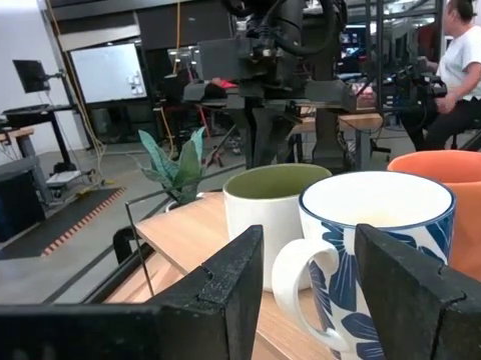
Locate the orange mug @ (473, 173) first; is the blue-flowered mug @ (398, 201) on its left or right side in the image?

left

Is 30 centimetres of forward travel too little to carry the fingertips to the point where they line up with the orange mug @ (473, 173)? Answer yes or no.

No.

